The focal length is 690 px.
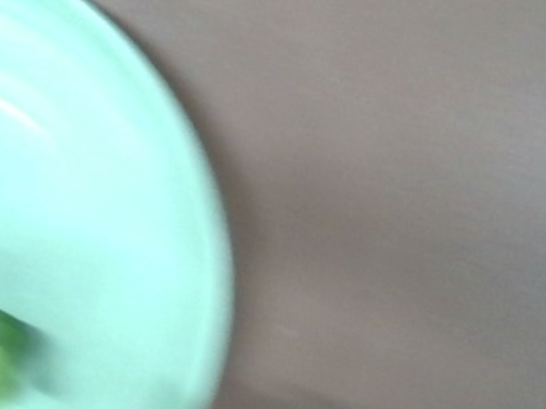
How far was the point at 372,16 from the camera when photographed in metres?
0.210

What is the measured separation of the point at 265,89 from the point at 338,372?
93 millimetres

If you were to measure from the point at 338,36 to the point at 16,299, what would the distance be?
130 mm

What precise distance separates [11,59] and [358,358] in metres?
0.144

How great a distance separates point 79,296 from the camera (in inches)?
8.51

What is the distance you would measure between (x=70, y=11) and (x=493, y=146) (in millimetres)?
129

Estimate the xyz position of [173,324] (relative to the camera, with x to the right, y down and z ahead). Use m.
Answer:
(-0.031, 0.038, 0.213)

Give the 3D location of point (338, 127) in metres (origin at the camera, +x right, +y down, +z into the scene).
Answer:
(0.019, -0.023, 0.215)

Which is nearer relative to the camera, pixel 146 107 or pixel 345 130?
pixel 146 107

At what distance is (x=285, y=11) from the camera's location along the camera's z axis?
20.9 cm

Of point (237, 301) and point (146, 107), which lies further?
point (237, 301)

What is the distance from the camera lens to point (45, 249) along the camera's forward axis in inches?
8.41

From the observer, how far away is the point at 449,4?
0.211m

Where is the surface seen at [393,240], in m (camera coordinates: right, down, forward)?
(0.036, 0.012, 0.221)

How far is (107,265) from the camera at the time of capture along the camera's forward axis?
0.215 metres

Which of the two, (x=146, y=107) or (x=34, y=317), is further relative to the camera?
(x=34, y=317)

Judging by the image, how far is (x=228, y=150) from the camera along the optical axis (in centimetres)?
21.5

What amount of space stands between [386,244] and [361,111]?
4.2 centimetres

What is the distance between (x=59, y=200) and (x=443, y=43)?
12.4cm

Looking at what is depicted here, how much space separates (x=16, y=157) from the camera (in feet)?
0.685

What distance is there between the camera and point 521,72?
0.214 meters
